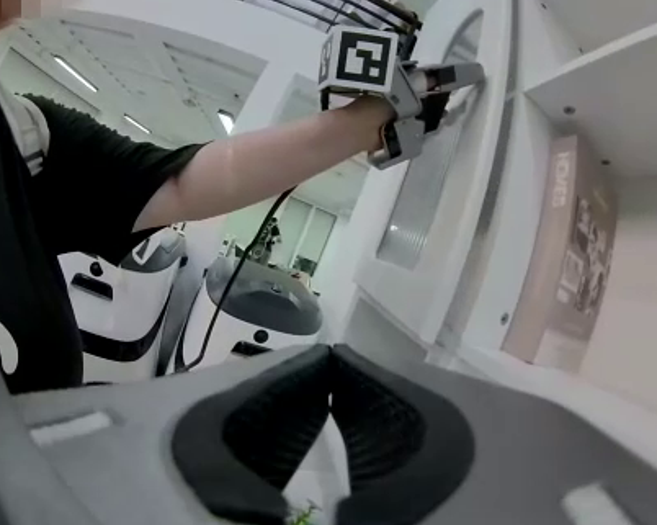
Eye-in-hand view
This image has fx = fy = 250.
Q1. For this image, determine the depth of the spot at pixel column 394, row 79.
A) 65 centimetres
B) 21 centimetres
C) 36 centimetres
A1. B

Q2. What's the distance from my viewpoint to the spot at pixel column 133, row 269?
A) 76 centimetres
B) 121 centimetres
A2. A

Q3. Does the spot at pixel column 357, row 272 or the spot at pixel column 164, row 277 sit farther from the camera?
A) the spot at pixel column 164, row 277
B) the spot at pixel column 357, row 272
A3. A

